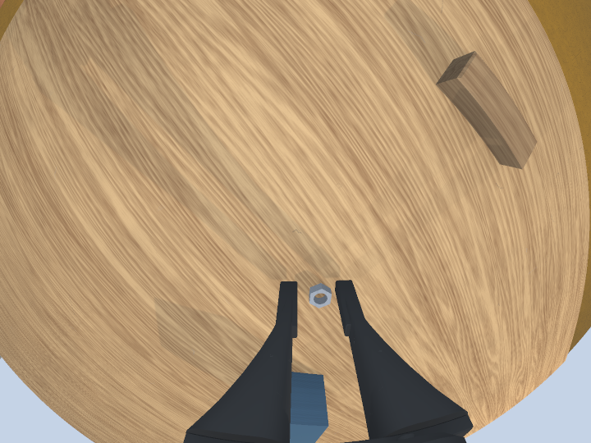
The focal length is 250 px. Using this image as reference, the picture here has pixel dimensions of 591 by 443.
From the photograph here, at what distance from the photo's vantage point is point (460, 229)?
140mm

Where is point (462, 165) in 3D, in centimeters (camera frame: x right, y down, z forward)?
(10.1, -3.4, 12.6)

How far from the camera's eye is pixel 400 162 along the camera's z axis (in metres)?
0.127

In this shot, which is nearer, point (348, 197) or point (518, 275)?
point (348, 197)

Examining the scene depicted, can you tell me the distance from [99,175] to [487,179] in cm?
25.4

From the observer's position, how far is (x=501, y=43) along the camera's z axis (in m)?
0.097

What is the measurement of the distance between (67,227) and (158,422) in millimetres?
284

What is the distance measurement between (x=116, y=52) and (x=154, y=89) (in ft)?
0.145

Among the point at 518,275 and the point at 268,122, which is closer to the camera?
the point at 268,122

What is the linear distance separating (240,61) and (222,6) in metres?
0.039

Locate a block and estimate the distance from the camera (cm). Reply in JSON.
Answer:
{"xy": [308, 408], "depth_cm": 14.6}

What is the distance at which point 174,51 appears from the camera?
105 mm

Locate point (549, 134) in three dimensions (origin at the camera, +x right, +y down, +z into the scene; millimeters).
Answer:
(200, -68, 115)

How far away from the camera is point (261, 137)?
0.403ft

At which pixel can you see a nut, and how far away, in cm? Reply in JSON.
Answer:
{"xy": [320, 300], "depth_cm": 15.1}

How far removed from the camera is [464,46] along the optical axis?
0.102 meters

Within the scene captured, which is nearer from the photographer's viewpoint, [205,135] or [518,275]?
[205,135]

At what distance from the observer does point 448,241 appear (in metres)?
0.142

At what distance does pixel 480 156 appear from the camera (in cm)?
12.4
